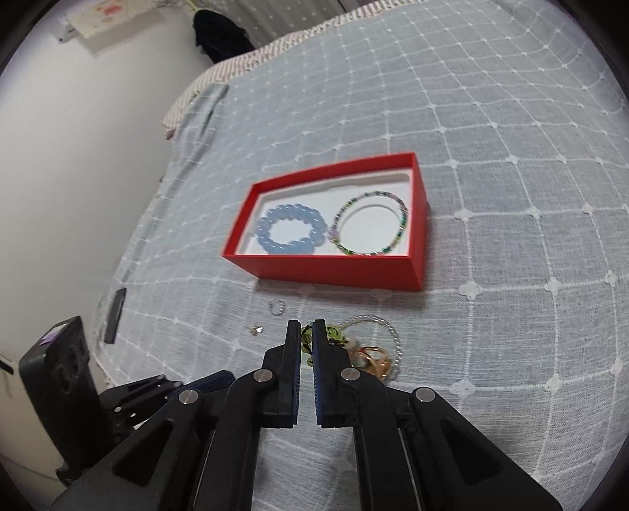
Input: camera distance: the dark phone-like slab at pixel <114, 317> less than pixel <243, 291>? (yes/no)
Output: no
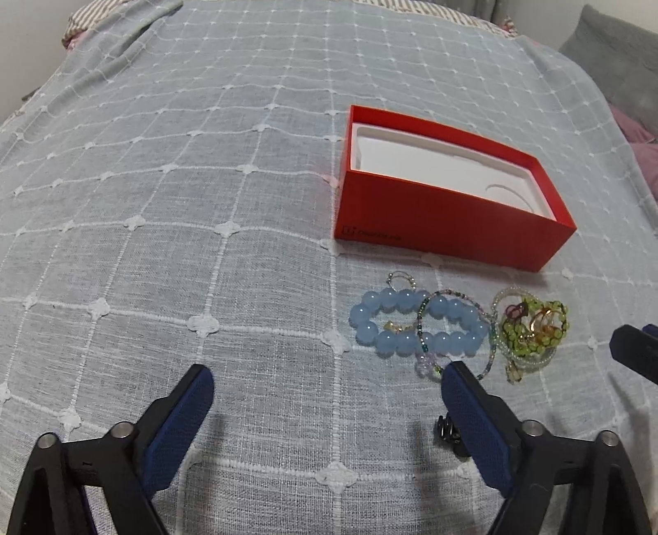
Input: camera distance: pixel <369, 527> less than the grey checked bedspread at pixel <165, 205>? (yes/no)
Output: yes
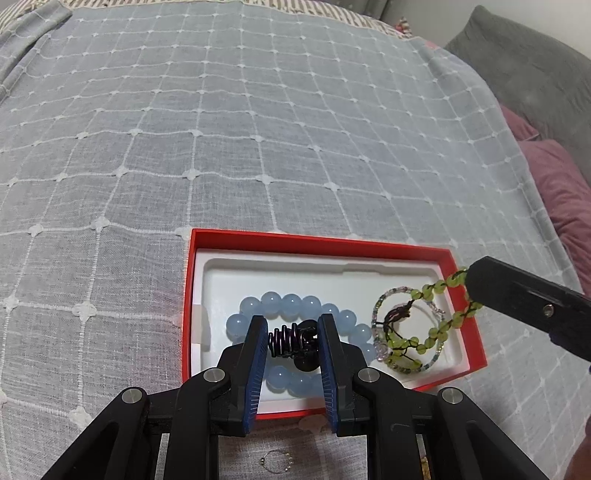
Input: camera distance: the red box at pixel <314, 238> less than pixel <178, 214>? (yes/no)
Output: yes
